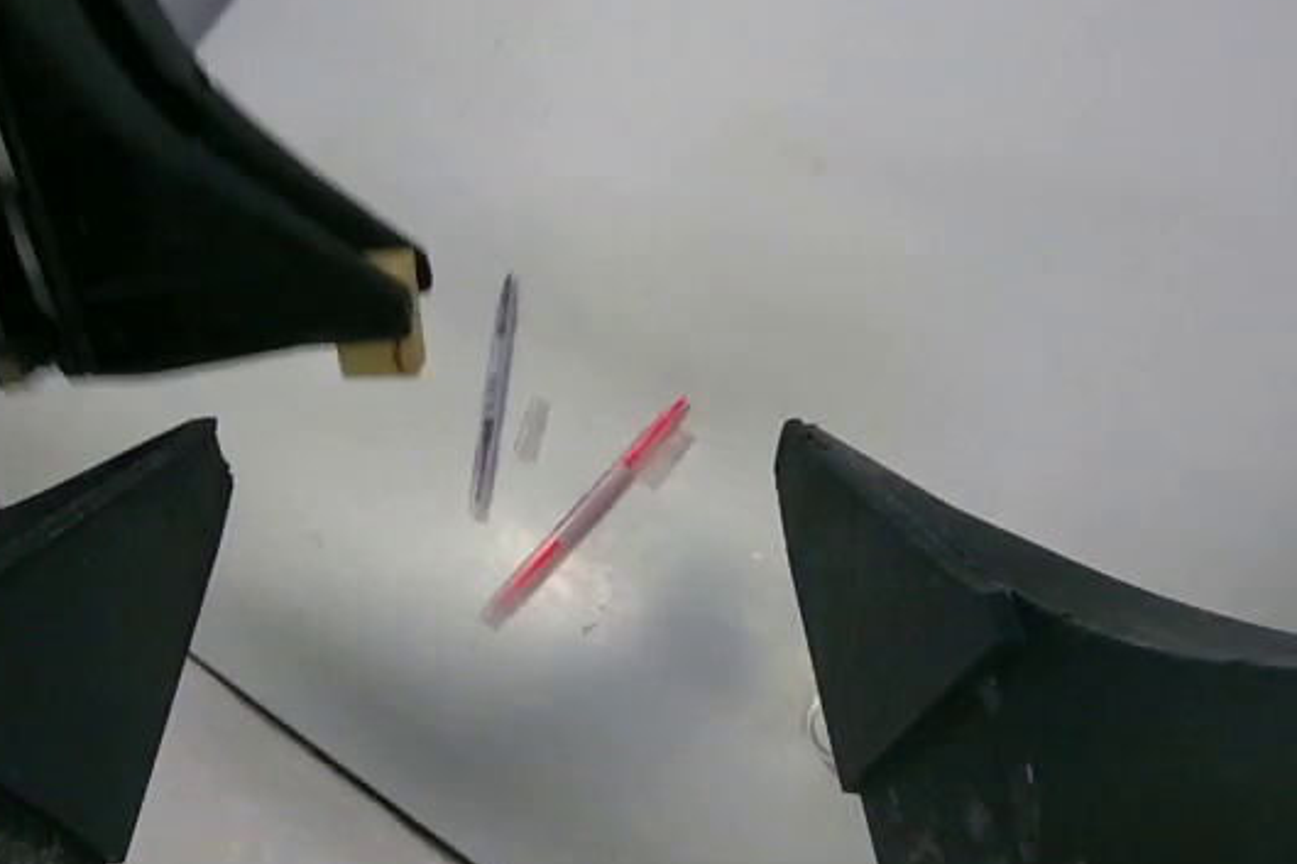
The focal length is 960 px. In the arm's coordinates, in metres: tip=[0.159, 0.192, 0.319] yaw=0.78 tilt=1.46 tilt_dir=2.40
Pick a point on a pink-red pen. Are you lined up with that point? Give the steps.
Pink-red pen: at (527, 578)
Spot straight below the gripper: (840, 752)
Error right in the image ≈ -0.133 m
Error up in the image ≈ 0.085 m
Image right, in the arm's axes = (cos(yaw), sin(yaw)) = (cos(0.78), sin(0.78)) = (0.711, 0.703)
Image up, in the arm's axes = (-sin(yaw), cos(yaw)) = (-0.703, 0.711)
Move = error right * image right + error up * image up = -0.133 * (0.711, 0.703) + 0.085 * (-0.703, 0.711) = (-0.154, -0.033) m
Goal = tip + move = (0.159, 0.192) + (-0.154, -0.033) = (0.005, 0.159) m
Distance to move = sqrt((-0.154)^2 + (-0.033)^2) = 0.157 m
Lined up (within 0.02 m)? 0.157 >= 0.02, so no
